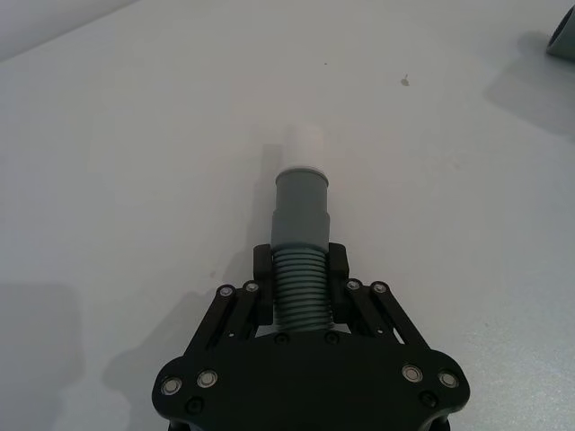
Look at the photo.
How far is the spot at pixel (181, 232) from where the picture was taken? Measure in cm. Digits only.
20.1
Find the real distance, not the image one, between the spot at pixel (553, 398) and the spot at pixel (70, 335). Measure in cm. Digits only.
22.9
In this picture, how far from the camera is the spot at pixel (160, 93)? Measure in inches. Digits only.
9.7
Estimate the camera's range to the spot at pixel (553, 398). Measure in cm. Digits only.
15.7
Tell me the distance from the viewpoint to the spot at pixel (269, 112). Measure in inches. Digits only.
9.3
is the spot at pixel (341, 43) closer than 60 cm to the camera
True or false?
True.
